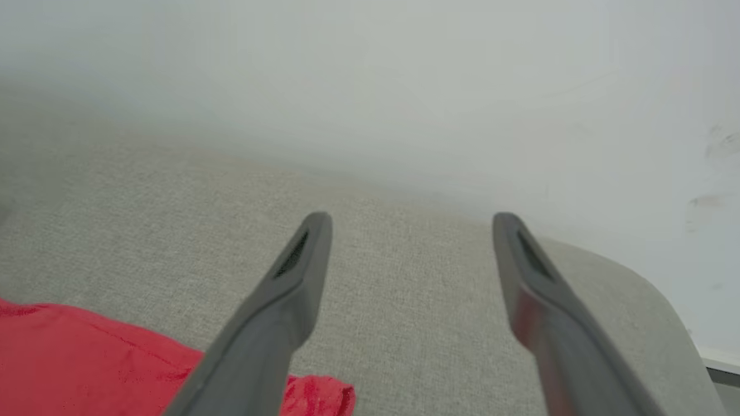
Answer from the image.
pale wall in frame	Yep
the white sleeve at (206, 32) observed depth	White sleeve not found
